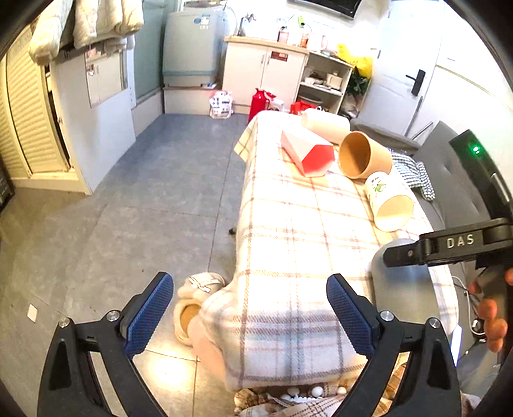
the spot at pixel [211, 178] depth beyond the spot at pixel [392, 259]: 927 millimeters
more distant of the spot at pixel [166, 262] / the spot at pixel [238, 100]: the spot at pixel [238, 100]
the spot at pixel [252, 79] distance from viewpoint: 1511 millimeters
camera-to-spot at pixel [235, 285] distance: 188 millimeters
